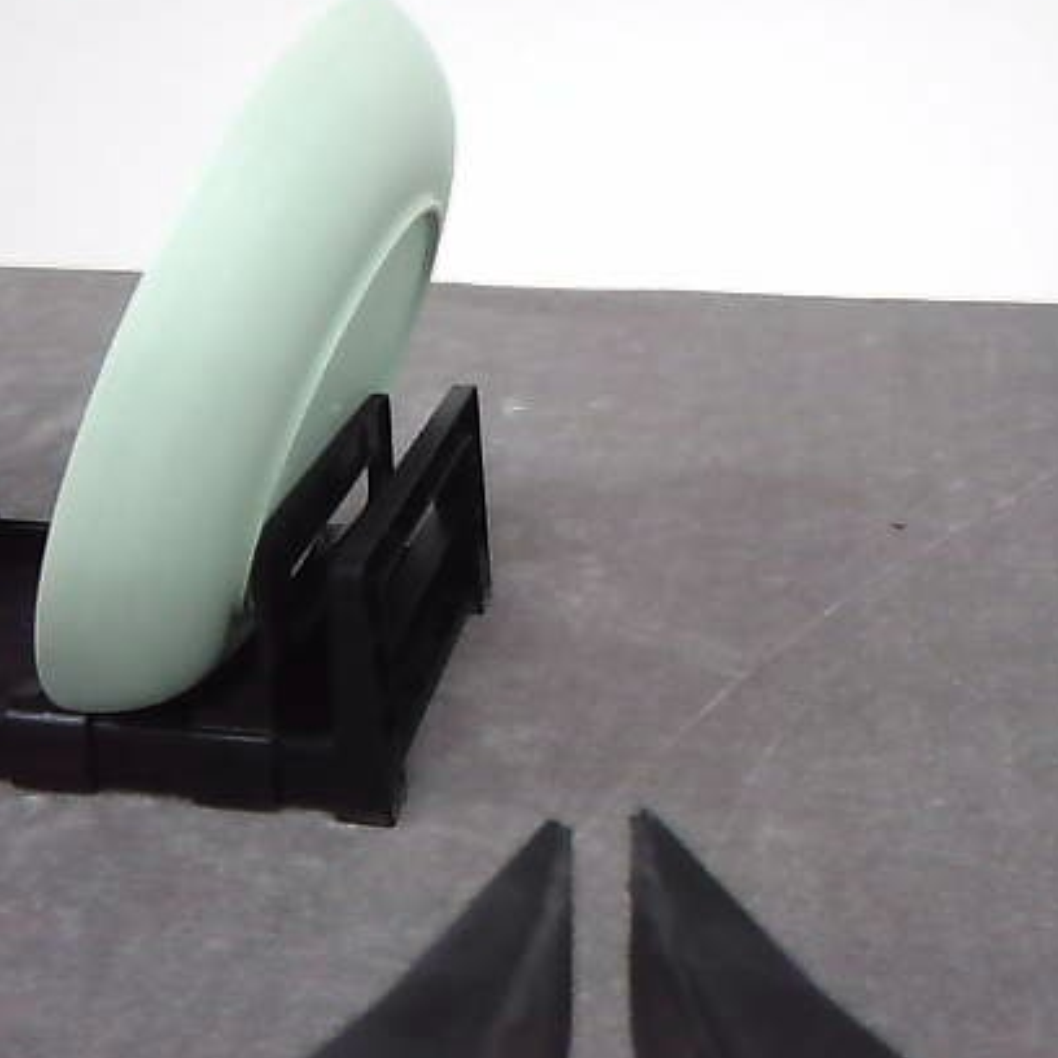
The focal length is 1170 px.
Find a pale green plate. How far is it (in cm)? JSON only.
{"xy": [242, 377], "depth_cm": 23.3}
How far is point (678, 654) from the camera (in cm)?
37.8
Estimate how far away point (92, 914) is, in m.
0.28
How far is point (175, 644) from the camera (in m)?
0.27
